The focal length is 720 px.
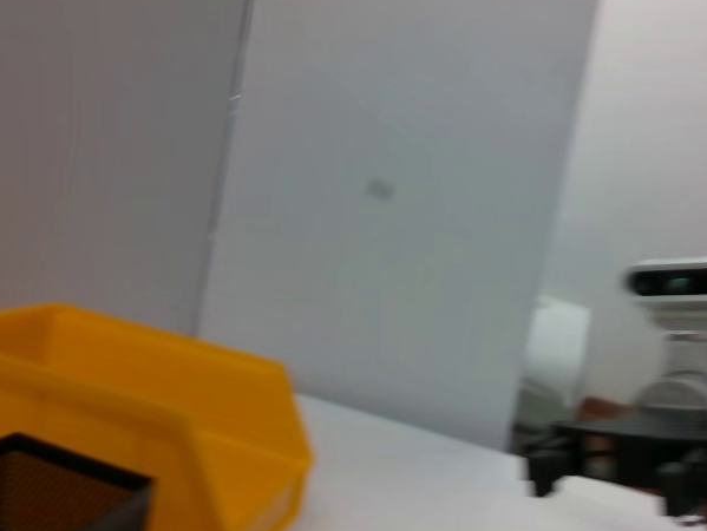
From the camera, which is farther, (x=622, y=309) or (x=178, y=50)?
(x=622, y=309)

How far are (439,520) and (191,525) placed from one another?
278 millimetres

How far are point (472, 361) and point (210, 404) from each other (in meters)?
0.417

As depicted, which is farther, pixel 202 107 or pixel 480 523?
pixel 202 107

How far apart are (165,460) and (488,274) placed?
538 millimetres

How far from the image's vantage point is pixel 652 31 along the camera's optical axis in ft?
8.143

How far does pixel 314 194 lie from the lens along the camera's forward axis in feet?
2.832

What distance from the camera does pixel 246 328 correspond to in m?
0.885

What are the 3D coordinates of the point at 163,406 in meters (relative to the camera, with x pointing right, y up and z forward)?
(-0.095, -0.071, 0.359)

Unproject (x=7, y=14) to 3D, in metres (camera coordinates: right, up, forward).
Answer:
(-0.244, 0.177, 0.513)

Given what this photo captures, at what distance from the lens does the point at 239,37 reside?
2.823 ft

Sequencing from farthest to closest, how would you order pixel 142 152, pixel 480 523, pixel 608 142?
pixel 608 142 → pixel 142 152 → pixel 480 523

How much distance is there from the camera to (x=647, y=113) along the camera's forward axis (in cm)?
250.1

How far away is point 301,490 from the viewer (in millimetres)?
468

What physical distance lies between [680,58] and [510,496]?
2.241 meters

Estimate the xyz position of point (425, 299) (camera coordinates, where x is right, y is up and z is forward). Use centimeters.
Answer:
(8.5, -4.0, 84.3)

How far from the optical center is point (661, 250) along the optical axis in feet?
8.277

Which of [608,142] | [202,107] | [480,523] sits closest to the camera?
[480,523]

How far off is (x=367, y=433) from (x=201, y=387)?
30.4 cm

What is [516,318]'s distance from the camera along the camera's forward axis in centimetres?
82.6

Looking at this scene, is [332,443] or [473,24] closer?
[332,443]

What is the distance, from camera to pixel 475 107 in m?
0.826

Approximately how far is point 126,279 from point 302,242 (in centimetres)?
22.5
